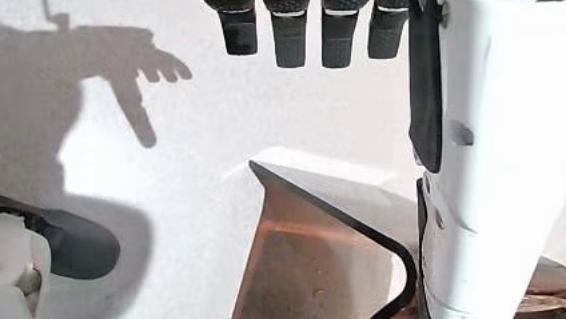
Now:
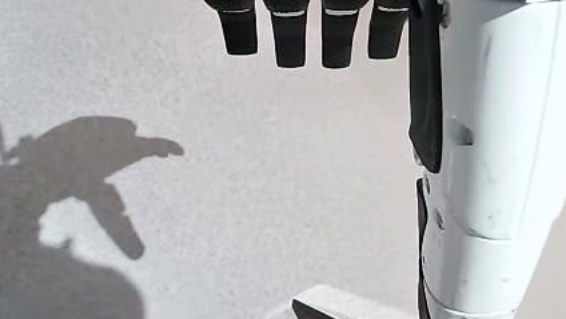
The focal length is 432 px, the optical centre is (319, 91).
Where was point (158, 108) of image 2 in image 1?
[98, 1]
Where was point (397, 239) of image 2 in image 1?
[349, 104]
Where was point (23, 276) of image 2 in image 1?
[1, 158]
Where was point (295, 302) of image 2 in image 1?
[251, 162]
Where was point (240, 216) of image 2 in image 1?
[194, 95]
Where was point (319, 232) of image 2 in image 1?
[273, 103]
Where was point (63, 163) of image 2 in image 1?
[14, 61]
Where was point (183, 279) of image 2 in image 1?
[146, 150]
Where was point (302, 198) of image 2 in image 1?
[254, 74]
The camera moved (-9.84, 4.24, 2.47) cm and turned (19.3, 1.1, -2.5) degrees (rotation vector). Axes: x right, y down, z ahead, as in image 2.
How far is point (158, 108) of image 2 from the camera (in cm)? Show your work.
Match in image 1: (98, 1)
Lens distortion: small
Without the rotation = (98, 1) rotated by (-19.3, -1.1, 2.5) degrees = (92, 138)
Disparity in x = 92 − 158 = -66 px
Pixels from centre = 92 − 319 = -227 px
Depth = (focal length × move right − pixels from centre × move ahead) / disparity = (432 × (-9.84) − (-227) × 2.47) / (-66) = (-4250.88 − (-560.69)) / (-66) = -3690.19 / (-66) = 55.9 cm
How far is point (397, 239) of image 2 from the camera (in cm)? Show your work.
Match in image 1: (349, 104)
Lens distortion: small
Without the rotation = (349, 104) rotated by (-19.3, -1.1, 2.5) degrees = (338, 258)
Disparity in x = 338 − 397 = -59 px
Pixels from centre = 338 − 319 = 19 px
Depth = (focal length × move right − pixels from centre × move ahead) / disparity = (432 × (-9.84) − 19 × 2.47) / (-59) = (-4250.88 − 46.93) / (-59) = -4297.81 / (-59) = 72.8 cm
